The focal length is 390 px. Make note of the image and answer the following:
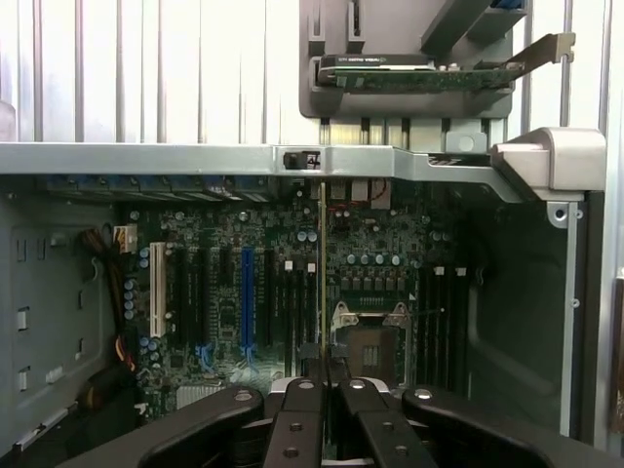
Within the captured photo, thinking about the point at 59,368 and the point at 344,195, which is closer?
the point at 59,368

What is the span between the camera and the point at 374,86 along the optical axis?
32.7 cm

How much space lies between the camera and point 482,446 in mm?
86

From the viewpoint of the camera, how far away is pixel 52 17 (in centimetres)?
36.3

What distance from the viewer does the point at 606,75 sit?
1.241ft

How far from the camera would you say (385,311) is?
0.360 m

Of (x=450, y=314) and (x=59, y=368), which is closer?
(x=59, y=368)

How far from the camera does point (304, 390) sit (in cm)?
10.6

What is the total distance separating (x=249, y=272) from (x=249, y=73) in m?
0.190

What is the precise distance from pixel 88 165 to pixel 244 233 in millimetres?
167

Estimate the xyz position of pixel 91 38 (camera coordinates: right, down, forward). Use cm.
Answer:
(-21.1, -19.2, 36.4)

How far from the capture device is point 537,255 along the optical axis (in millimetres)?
258

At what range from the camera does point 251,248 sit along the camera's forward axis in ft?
1.168

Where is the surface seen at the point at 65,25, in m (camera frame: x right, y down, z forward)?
(-0.234, -0.204, 0.363)

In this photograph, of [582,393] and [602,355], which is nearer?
[582,393]

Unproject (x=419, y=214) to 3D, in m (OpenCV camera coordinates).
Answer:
(0.102, -0.022, 0.360)

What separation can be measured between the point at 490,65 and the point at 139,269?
363 millimetres

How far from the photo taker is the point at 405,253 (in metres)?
0.360

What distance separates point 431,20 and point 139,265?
1.178ft

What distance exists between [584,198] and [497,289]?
12.1cm

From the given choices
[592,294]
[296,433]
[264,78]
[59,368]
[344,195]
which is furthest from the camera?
[264,78]

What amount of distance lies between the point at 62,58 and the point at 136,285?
0.752ft

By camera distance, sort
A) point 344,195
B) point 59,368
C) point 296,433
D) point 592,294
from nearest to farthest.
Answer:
point 296,433
point 592,294
point 59,368
point 344,195
